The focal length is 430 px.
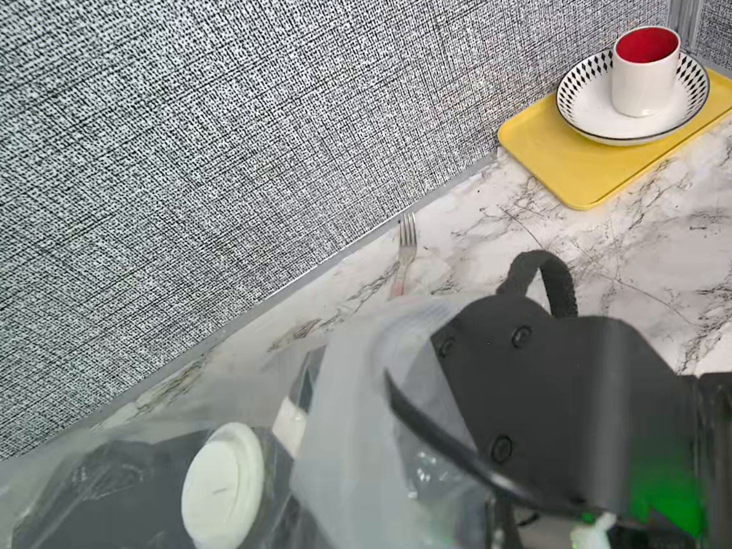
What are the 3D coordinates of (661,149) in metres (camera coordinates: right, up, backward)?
(0.381, 0.153, -0.487)

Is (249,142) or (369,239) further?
(369,239)

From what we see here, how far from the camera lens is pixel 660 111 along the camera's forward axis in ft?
1.670

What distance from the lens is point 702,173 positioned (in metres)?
0.448

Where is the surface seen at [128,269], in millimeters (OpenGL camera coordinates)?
(-266, 5, -594)

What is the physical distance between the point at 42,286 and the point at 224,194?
20.5cm

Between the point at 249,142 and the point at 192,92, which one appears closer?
the point at 192,92

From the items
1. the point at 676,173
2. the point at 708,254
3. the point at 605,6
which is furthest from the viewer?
the point at 605,6

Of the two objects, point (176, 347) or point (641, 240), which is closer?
point (641, 240)

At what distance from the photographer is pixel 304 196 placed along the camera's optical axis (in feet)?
1.992

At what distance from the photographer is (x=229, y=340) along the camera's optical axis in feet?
2.043

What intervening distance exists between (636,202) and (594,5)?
0.306 metres

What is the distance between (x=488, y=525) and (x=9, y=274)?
614mm

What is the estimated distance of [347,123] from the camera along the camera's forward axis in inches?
22.48

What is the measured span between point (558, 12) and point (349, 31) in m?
0.302

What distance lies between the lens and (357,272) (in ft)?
1.951

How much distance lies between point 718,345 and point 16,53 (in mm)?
679

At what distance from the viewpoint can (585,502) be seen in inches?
2.80

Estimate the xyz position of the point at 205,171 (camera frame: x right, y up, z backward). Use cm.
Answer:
(-17.4, 11.0, -55.6)

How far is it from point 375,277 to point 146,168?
0.268 metres

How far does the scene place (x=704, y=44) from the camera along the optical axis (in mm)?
595

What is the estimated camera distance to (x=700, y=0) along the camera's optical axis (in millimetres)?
567

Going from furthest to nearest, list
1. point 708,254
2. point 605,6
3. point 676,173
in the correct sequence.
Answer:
1. point 605,6
2. point 676,173
3. point 708,254
